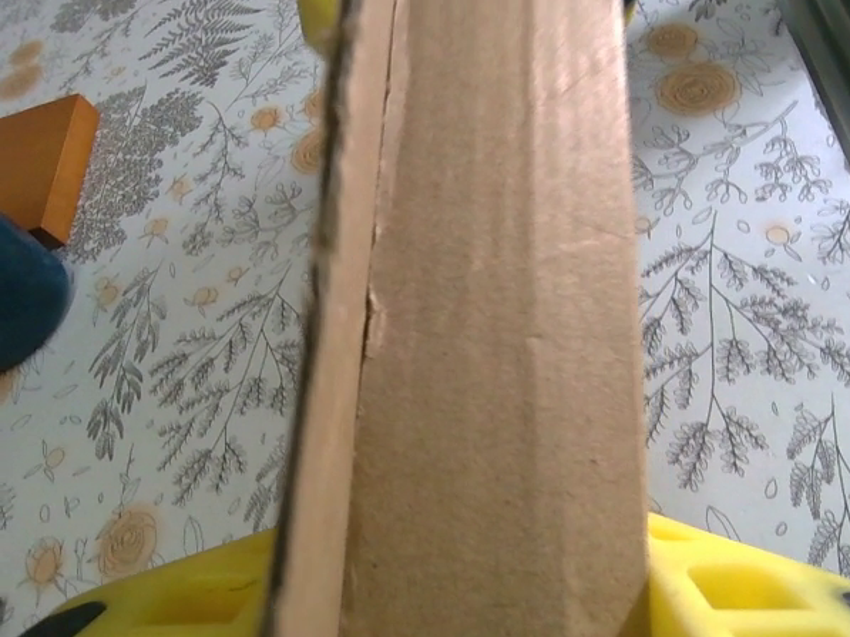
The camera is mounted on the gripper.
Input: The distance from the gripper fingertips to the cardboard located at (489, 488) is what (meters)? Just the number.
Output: 0.030
